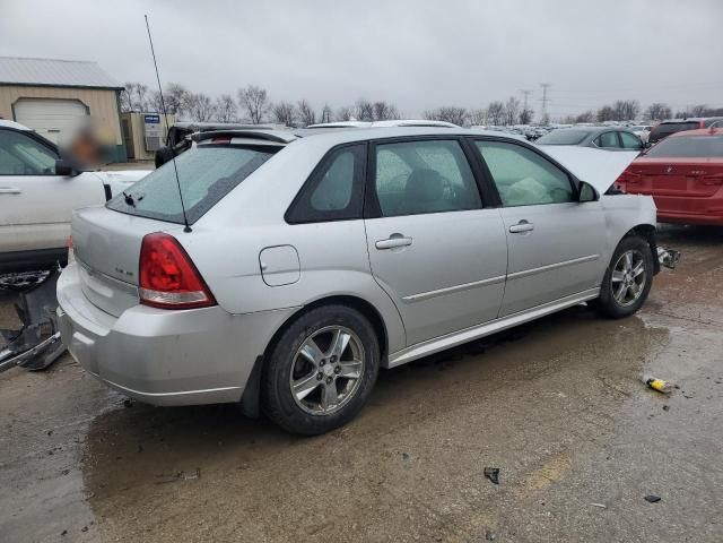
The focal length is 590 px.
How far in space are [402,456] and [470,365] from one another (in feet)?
4.23

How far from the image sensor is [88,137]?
464cm

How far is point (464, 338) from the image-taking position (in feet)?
12.3

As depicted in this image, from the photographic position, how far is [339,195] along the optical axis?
10.3 feet

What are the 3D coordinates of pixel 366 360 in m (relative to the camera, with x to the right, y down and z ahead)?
(0.03, 0.49, 3.25)

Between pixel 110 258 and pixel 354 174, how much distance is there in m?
1.33

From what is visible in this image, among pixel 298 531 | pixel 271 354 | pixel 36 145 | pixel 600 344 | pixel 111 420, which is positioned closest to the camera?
pixel 298 531

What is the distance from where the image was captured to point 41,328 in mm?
4316

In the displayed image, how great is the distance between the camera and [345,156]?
3.23 meters

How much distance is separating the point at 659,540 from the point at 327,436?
5.30ft

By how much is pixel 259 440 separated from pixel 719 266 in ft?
19.9

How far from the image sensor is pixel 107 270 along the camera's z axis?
292 cm

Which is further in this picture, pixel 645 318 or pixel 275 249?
pixel 645 318

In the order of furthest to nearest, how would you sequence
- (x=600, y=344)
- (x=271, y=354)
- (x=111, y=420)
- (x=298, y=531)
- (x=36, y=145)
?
1. (x=36, y=145)
2. (x=600, y=344)
3. (x=111, y=420)
4. (x=271, y=354)
5. (x=298, y=531)

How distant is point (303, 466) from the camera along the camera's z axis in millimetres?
2900

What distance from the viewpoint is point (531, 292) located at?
409cm

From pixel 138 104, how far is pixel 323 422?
1598 centimetres

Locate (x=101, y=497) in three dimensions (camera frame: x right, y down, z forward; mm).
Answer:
(-1194, 1033, 2691)

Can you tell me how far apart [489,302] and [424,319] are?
59 centimetres

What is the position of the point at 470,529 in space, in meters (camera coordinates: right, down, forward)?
(0.45, 1.06, 2.42)

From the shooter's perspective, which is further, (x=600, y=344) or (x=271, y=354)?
(x=600, y=344)

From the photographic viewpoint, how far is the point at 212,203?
2.86 m

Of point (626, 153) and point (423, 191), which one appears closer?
point (423, 191)
